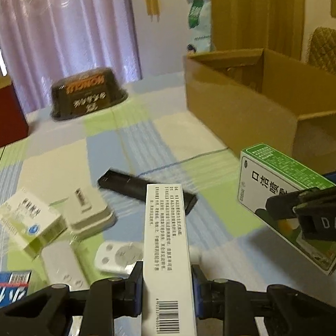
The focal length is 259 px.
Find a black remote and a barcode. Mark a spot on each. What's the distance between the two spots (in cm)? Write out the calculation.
Black remote: pixel (124, 184), depth ~ 37.5 cm
Barcode: pixel (167, 316), depth ~ 11.3 cm
Difference in the image plane ~ 10.7 cm
Depth difference = 37.5 - 11.3 = 26.2 cm
Distance = sqrt(difference in the image plane**2 + depth difference**2) = sqrt(10.7**2 + 26.2**2) = 28.3 cm
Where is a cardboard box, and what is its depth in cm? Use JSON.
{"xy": [272, 103], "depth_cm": 27.0}
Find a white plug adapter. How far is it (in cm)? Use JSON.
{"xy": [87, 210], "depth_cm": 32.0}
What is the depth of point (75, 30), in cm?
116.1
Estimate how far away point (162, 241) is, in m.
0.146
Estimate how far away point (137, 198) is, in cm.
36.4
